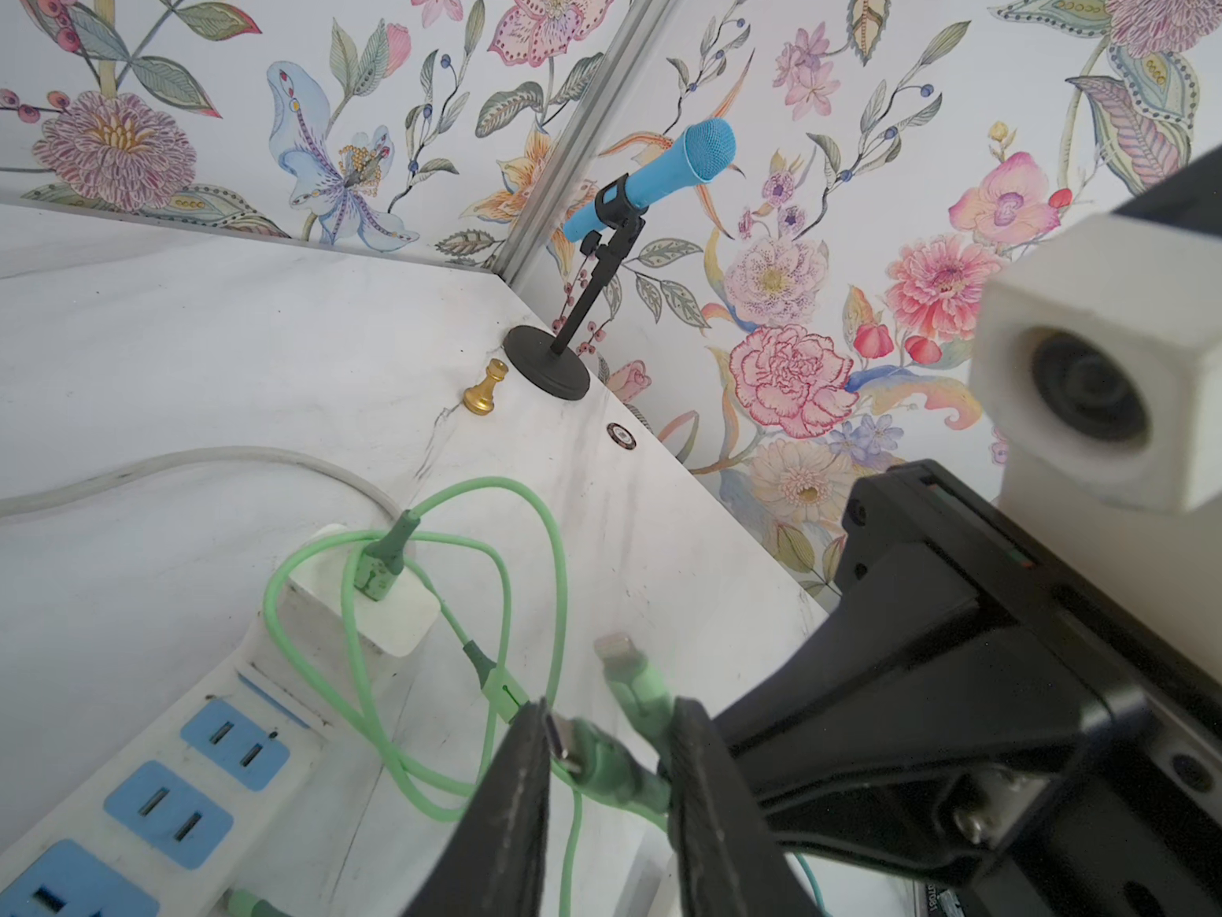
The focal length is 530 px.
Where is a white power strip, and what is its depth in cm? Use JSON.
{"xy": [142, 846], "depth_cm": 15.5}
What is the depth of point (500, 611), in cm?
33.2
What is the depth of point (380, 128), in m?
0.524
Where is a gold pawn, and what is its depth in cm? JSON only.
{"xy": [482, 393], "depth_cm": 47.1}
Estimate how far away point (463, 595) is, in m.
0.323
